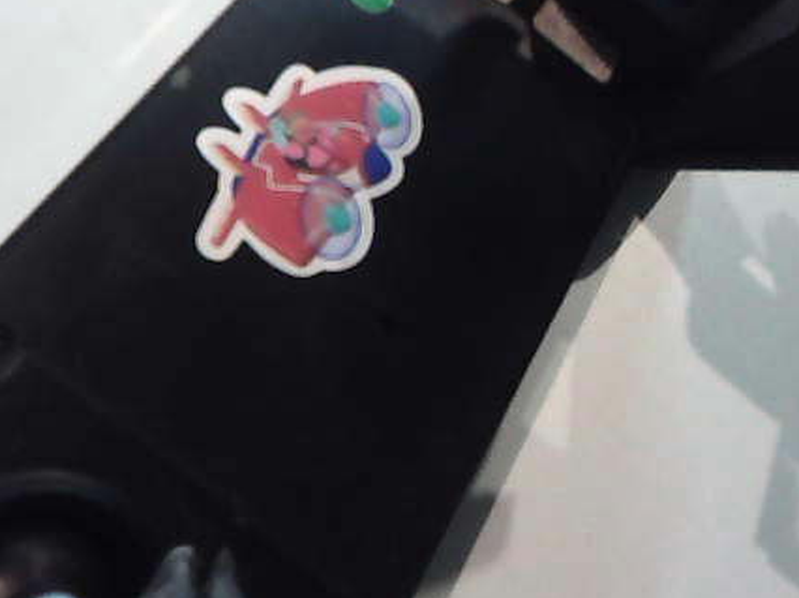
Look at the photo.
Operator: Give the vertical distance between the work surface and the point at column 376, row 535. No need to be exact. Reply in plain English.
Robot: It's 3 cm up.
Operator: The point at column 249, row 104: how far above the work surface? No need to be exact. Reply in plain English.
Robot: It's 3 cm up.
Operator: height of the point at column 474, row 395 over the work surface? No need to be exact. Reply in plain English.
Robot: It's 3 cm up.
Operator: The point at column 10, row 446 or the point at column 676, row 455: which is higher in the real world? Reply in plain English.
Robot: It's the point at column 10, row 446.
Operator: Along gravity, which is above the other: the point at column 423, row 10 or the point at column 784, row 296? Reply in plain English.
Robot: It's the point at column 423, row 10.
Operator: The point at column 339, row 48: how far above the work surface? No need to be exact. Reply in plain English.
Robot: It's 3 cm up.
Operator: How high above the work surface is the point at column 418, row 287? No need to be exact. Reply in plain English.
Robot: It's 3 cm up.
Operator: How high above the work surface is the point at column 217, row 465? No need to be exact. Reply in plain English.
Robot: It's 3 cm up.
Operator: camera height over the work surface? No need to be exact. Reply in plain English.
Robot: The camera is at 15 cm.
